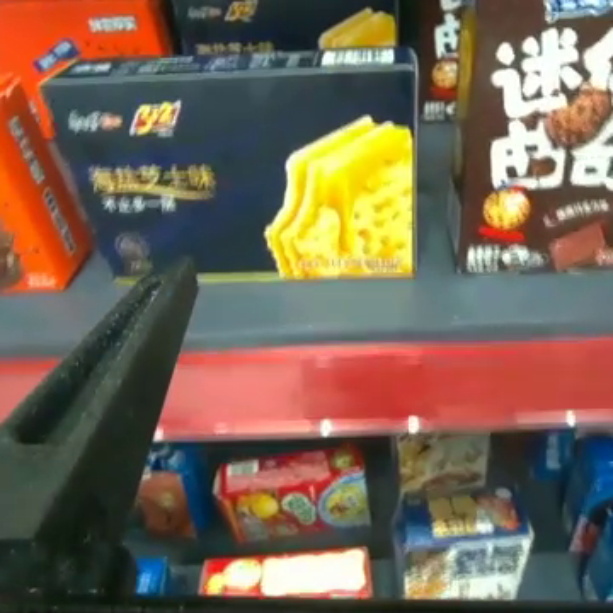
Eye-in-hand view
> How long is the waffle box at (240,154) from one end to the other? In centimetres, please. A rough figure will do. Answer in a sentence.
I'd guess 16 cm.
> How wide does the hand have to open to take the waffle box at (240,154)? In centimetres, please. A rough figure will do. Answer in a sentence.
I'd say 11 cm.
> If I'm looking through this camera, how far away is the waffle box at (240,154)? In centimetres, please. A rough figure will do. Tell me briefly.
Roughly 25 cm from the viewpoint.
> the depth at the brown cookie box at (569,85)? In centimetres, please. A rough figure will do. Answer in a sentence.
I'd estimate 23 cm.
